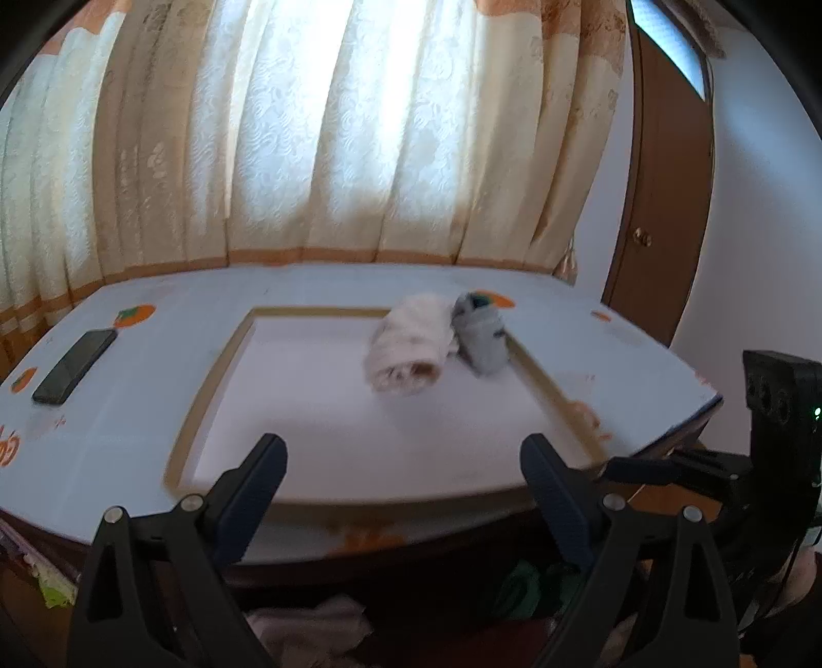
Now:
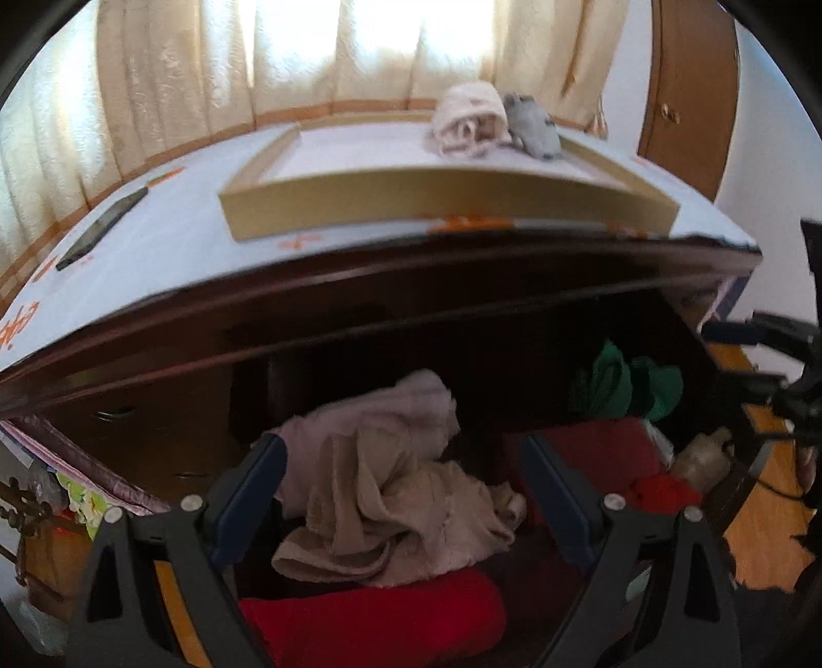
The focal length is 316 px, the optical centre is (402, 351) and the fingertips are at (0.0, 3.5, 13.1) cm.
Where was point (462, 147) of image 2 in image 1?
[397, 385]
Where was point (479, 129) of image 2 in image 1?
[415, 369]
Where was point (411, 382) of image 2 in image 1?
[329, 606]
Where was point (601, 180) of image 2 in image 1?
[530, 410]
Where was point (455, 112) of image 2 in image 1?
[392, 355]
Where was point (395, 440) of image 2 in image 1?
[312, 650]
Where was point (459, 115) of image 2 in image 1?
[394, 362]
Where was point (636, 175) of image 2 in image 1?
[565, 400]
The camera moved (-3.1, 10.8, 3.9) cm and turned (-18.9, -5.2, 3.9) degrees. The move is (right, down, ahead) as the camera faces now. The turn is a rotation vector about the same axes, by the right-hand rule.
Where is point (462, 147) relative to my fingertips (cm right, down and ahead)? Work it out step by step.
Match in image 1: (397, 385)
Lens distortion: too large to triangulate
Depth by eye: about 21.4 cm
Right of the camera: about 4.9 cm
Down from the camera: about -16.6 cm
From the fingertips = (right, down, depth) - fingertips = (4.9, -16.6, 21.4) - (0.0, 3.5, 13.1) = (4.9, -20.1, 8.3) cm
Between the fingers? no
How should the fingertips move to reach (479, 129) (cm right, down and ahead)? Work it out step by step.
Match in image 1: (415, 369)
Lens distortion: too large to triangulate
Depth by eye: about 20.0 cm
Right of the camera: about 6.1 cm
Down from the camera: about -17.7 cm
From the fingertips = (right, down, depth) - fingertips = (6.1, -17.7, 20.0) - (0.0, 3.5, 13.1) = (6.1, -21.2, 6.9) cm
Between the fingers? no
